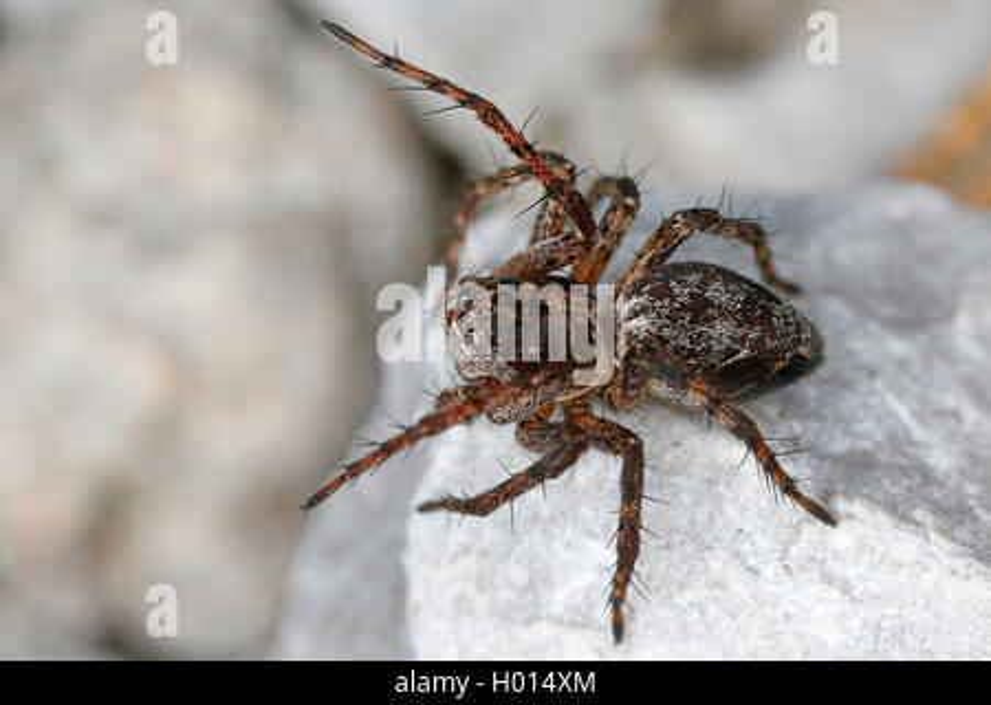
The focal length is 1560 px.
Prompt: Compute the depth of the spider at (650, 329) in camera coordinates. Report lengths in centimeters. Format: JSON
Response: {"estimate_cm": 3.1}

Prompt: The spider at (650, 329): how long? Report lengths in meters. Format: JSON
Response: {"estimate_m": 0.014}

